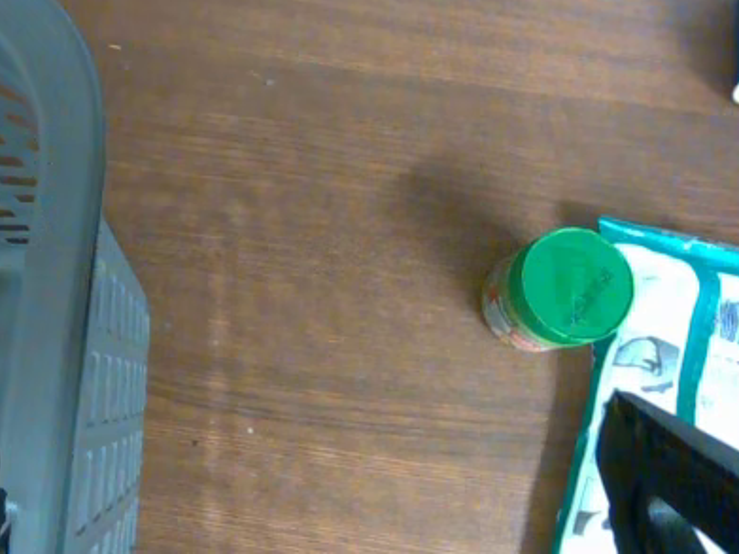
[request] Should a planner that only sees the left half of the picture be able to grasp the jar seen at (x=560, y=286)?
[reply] no
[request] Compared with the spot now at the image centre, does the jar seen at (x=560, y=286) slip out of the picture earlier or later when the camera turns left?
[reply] earlier
